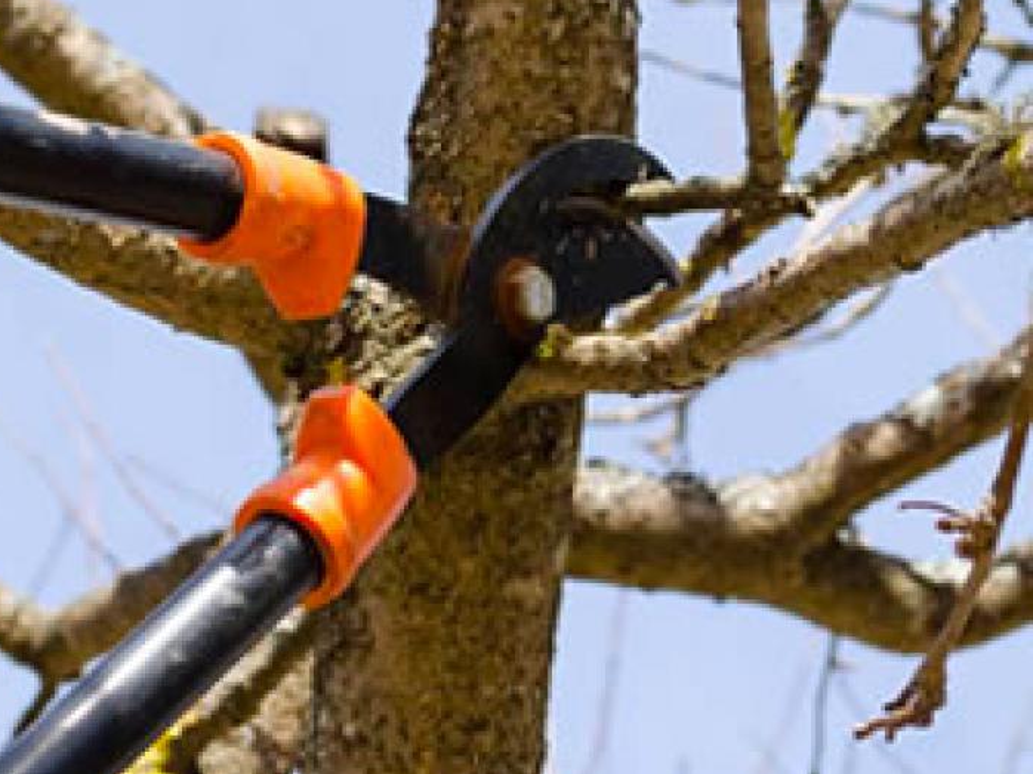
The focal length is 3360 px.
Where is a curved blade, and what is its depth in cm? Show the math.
Pixel: (569, 233)
Opposite edges: (461, 299), (668, 172)
Apparent size = √((668 − 461)² + (299 − 172)²) = 243 px
Real size ≈ 8.4 cm
Depth = focal length × real size ÷ apparent size = 3360 × 8.4 ÷ 243 = 116.1 cm
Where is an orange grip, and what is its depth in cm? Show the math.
Pixel: (341, 484)
Opposite edges: (314, 606), (358, 389)
Apparent size = √((358 − 314)² + (606 − 389)²) = 221 px
Real size ≈ 7.0 cm
Depth = focal length × real size ÷ apparent size = 3360 × 7.0 ÷ 221 = 106.4 cm
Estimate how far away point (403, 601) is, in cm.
119.5
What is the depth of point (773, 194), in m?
1.11
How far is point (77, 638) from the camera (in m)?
1.76
